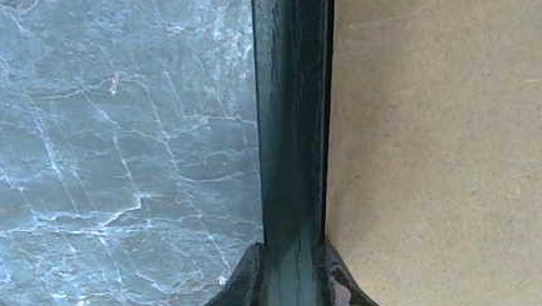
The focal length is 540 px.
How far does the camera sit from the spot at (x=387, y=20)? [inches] 4.7 in
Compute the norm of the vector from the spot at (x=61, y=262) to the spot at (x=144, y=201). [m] 0.044 m
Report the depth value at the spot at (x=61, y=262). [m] 0.182 m
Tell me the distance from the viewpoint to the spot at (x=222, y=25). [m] 0.128 m
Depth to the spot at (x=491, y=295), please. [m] 0.161 m
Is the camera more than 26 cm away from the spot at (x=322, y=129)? no
